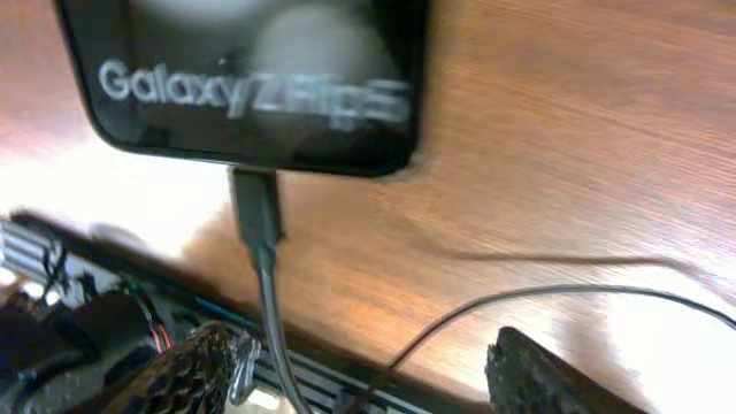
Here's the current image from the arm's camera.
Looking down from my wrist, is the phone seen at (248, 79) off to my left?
Yes.

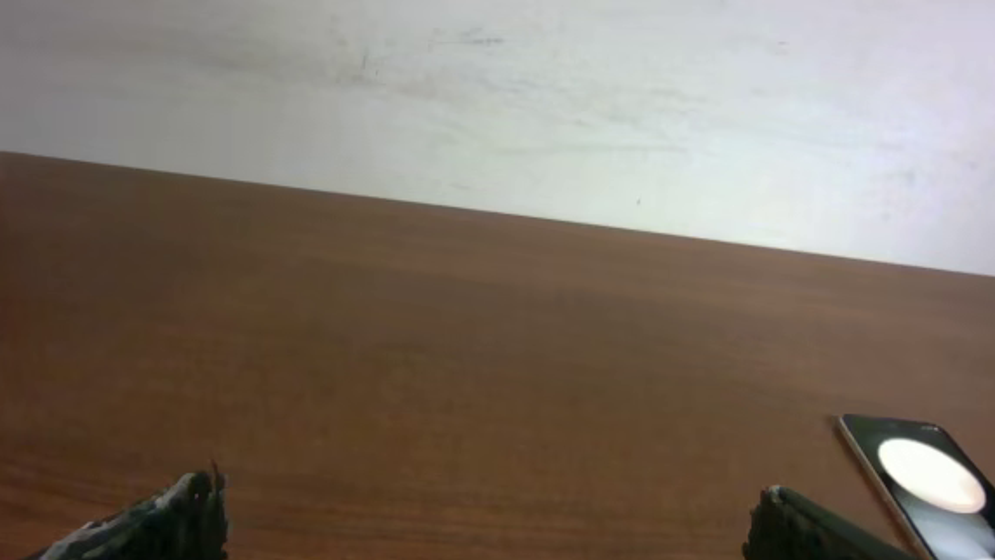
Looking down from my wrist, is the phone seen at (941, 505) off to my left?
No.

